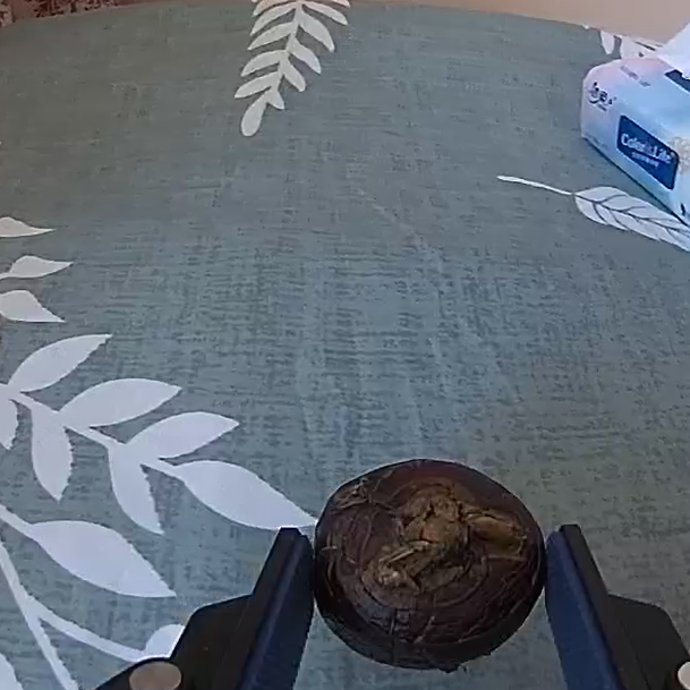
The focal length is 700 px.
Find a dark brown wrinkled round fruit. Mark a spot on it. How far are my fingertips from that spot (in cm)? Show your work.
Where the fingertips would meet: at (428, 549), depth ≈ 13.1 cm
Dark brown wrinkled round fruit: at (428, 580), depth ≈ 11.1 cm
Ahead = object depth - fingertip depth = 11.1 - 13.1 = -2.0 cm
Right of the fingertips ≈ 0.0 cm
Down from the fingertips ≈ 0.0 cm
Straight-line distance = sqrt(ahead^2 + right^2 + down^2) = sqrt((-2.0)^2 + 0.0^2 + 0.0^2) = 2.0 cm
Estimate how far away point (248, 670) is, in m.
0.078
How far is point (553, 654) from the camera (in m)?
0.164
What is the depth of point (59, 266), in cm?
24.3
